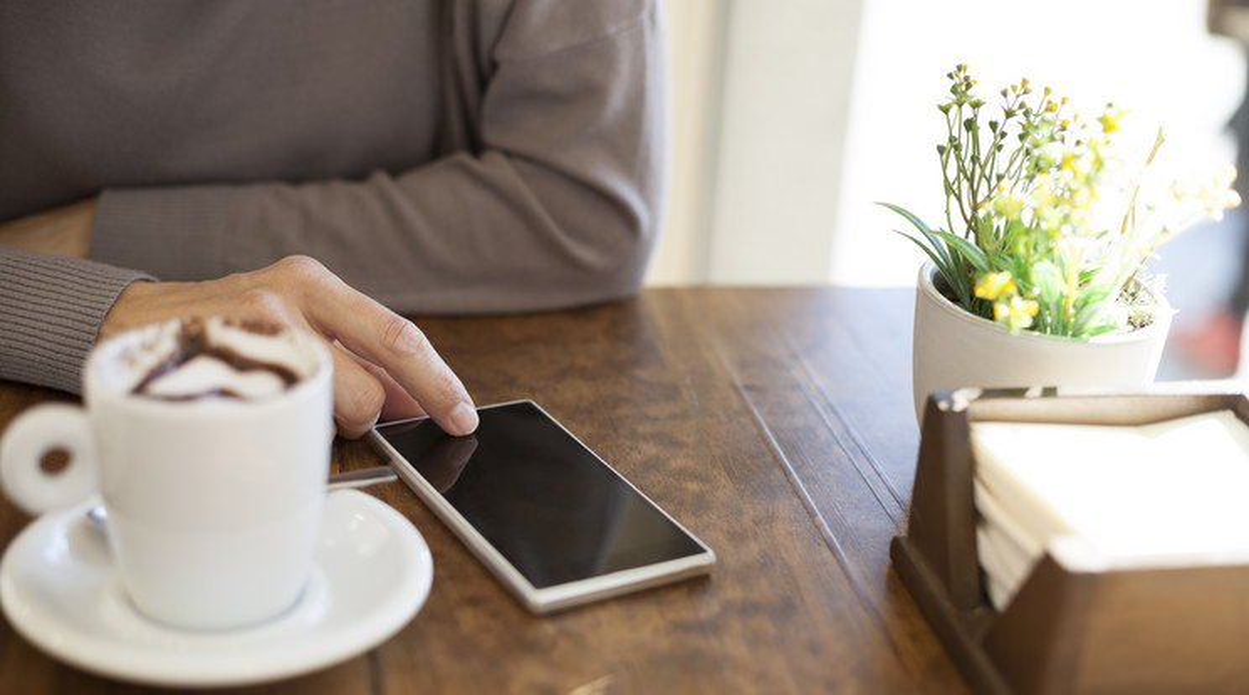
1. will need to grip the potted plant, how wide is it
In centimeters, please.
roughly 14.4cm
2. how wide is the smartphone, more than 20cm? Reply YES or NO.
NO
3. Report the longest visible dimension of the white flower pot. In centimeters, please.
roughly 9.9cm
